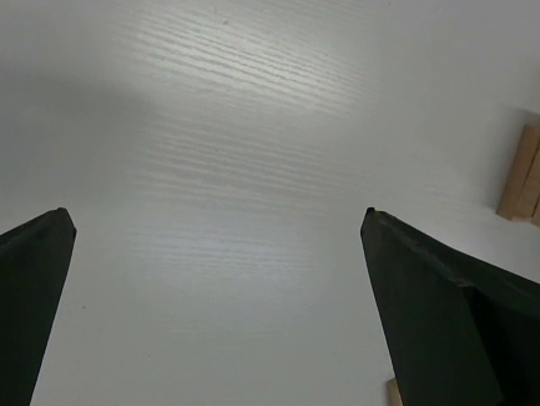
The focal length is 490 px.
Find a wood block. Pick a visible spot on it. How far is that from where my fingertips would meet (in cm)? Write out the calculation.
Where the fingertips would meet: at (214, 221), depth ≈ 14.9 cm
Wood block: at (533, 134), depth ≈ 36.6 cm
Ahead = object depth - fingertip depth = 36.6 - 14.9 = 21.7 cm
Right of the fingertips ≈ 23.1 cm
Down from the fingertips ≈ -3.8 cm
Straight-line distance = sqrt(ahead^2 + right^2 + down^2) = sqrt(21.7^2 + 23.1^2 + (-3.8)^2) = 31.9 cm
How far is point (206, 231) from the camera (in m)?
0.295
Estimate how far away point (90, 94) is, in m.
0.248
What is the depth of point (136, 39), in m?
0.248
